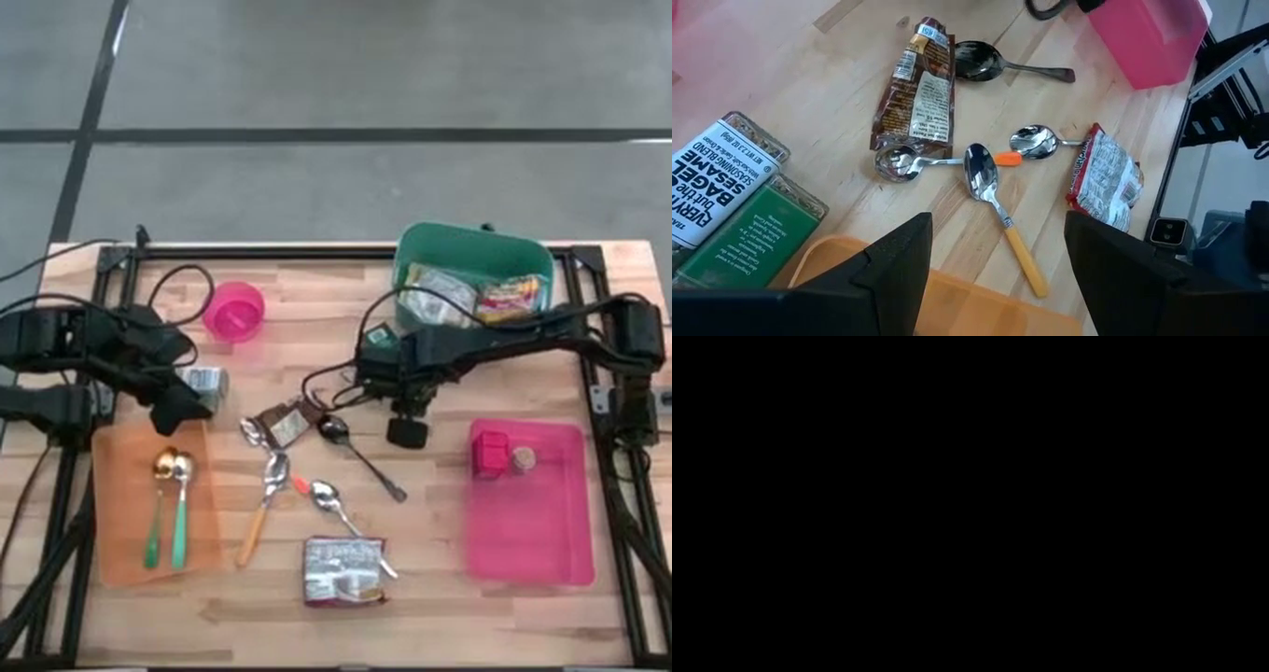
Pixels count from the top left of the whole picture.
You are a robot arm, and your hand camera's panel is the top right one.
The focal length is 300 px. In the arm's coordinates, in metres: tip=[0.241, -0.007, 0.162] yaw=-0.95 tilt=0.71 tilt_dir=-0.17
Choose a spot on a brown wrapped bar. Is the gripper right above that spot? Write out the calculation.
Brown wrapped bar: pixel (916, 89)
Going straight down, the gripper lands at: (878, 215)
Error right in the picture ≈ 0.026 m
Error up in the picture ≈ 0.114 m
Picture right, in the arm's axes = (cos(yaw), sin(yaw)) = (cos(-0.95), sin(-0.95)) = (0.582, -0.813)
Picture up, in the arm's axes = (-sin(yaw), cos(yaw)) = (0.813, 0.582)
Move = error right × picture right + error up × picture up = 0.026 × (0.582, -0.813) + 0.114 × (0.813, 0.582) = (0.108, 0.045) m
New position = tip + move = (0.241, -0.007) + (0.108, 0.045) = (0.349, 0.038) m
Length of the move = √(0.108² + 0.045²) = 0.117 m
Lined up (within 0.02 m)? 0.117 ≥ 0.02, so no
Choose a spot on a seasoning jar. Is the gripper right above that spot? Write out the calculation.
Seasoning jar: pixel (728, 200)
Going straight down, the gripper lands at: (878, 215)
Error right in the picture ≈ -0.098 m
Error up in the picture ≈ 0.011 m
Picture right, in the arm's axes = (cos(yaw), sin(yaw)) = (cos(-0.95), sin(-0.95)) = (0.582, -0.813)
Picture up, in the arm's axes = (-sin(yaw), cos(yaw)) = (0.813, 0.582)
Move = error right × picture right + error up × picture up = -0.098 × (0.582, -0.813) + 0.011 × (0.813, 0.582) = (-0.048, 0.086) m
New position = tip + move = (0.241, -0.007) + (-0.048, 0.086) = (0.193, 0.079) m
Length of the move = √((-0.048)² + 0.086²) = 0.098 m
Lined up (within 0.02 m)? 0.098 ≥ 0.02, so no
